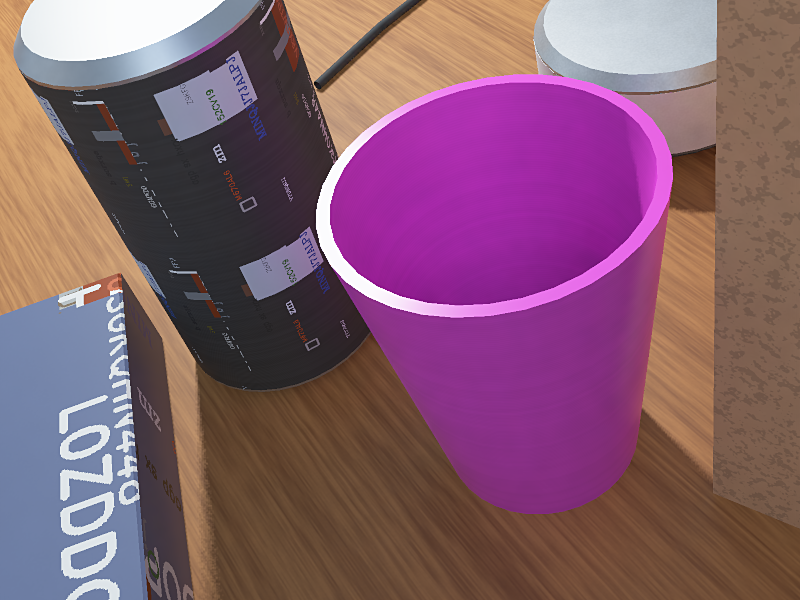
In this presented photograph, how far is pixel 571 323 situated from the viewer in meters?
0.18

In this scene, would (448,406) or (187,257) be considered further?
(187,257)

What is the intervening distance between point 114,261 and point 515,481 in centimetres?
19.3

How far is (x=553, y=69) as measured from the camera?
328 mm

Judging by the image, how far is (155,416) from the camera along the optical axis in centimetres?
28.4

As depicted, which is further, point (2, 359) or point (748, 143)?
point (2, 359)

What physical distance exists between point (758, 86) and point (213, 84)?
0.401 ft

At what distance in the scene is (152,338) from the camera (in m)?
0.31

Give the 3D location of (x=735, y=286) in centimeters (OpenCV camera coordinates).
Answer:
(6.4, -0.3, 18.6)

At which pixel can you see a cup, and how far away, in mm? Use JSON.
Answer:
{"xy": [500, 233], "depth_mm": 254}

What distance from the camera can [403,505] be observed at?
263mm

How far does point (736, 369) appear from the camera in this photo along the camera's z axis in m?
0.20

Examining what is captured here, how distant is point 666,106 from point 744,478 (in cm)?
13.1

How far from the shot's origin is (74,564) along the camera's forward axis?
0.763 feet

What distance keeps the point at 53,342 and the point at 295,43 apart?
0.383ft

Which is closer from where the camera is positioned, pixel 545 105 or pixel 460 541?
pixel 545 105

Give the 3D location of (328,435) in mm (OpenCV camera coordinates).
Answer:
(-21, 40, 285)

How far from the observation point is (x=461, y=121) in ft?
0.76
